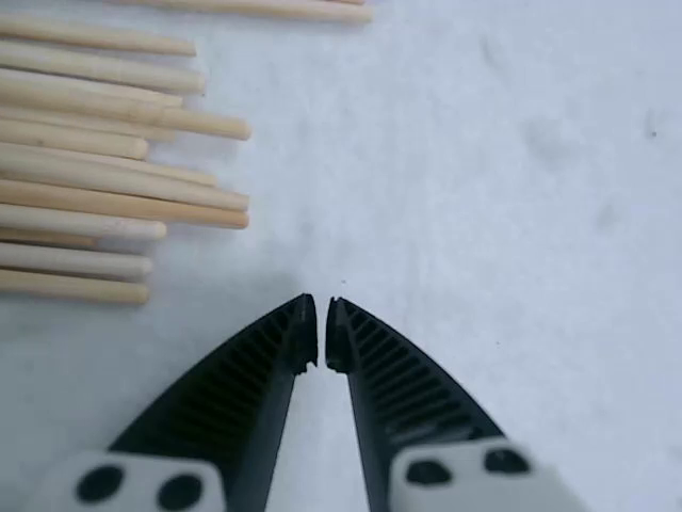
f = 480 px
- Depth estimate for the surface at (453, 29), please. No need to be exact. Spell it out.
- one hundred eighty-four millimetres
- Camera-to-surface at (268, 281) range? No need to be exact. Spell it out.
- one hundred fifty-nine millimetres
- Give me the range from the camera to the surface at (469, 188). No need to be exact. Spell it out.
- one hundred eighty-two millimetres
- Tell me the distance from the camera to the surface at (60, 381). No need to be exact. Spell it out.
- one hundred forty-three millimetres
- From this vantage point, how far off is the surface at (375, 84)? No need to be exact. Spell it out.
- one hundred seventy-four millimetres
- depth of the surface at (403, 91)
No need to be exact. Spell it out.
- one hundred seventy-seven millimetres
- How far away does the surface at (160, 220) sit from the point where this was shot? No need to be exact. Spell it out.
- one hundred forty-four millimetres
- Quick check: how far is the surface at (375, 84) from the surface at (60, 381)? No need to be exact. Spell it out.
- one hundred forty-one millimetres
